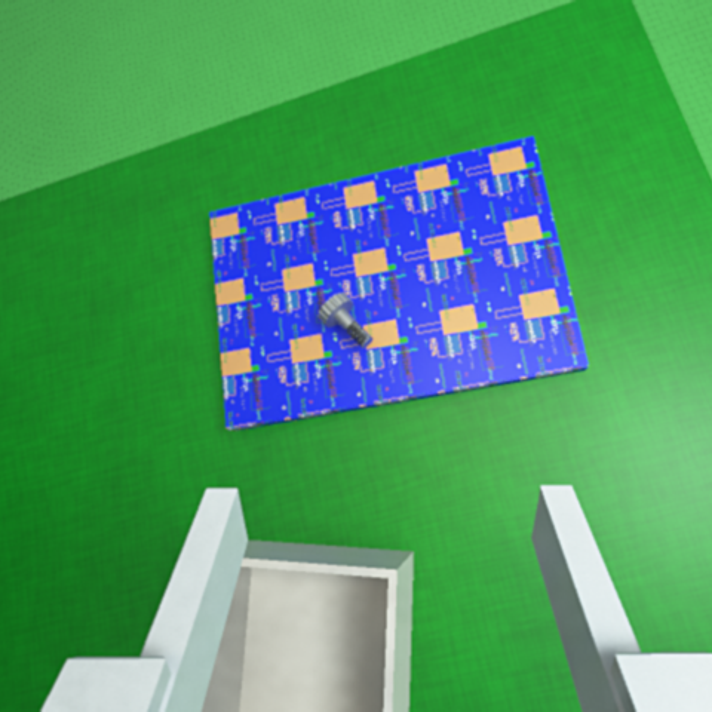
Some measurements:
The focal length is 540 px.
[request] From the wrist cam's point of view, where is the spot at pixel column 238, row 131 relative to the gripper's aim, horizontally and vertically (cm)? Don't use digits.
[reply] Left: twelve centimetres; up: five centimetres.
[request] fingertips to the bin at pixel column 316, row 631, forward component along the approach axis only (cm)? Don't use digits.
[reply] Nine centimetres.
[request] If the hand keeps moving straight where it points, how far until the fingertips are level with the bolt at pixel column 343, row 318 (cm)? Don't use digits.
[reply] Twenty centimetres.
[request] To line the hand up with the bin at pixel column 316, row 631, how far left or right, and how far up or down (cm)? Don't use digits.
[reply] Left: four centimetres; down: twenty centimetres.
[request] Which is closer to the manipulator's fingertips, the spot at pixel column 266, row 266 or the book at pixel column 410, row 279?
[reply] The book at pixel column 410, row 279.
